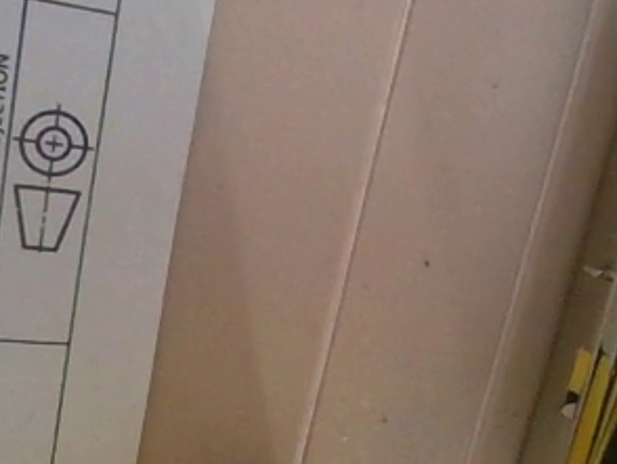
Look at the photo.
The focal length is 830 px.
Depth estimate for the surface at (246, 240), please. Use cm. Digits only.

8.2

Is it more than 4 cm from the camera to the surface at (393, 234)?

yes

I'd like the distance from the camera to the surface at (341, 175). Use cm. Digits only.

8.4

